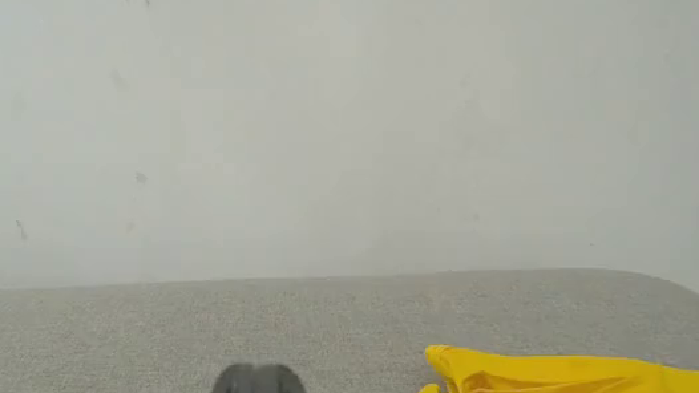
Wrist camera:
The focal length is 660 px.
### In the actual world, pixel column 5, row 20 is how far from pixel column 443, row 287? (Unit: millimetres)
It comes to 420 millimetres.

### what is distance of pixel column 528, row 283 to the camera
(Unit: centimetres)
Roughly 49.8 centimetres from the viewpoint.

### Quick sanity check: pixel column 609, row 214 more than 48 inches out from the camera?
no

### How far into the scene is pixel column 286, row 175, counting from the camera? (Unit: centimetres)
61.4 centimetres.

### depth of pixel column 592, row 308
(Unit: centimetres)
Around 46.1 centimetres.

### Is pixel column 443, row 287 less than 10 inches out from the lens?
no

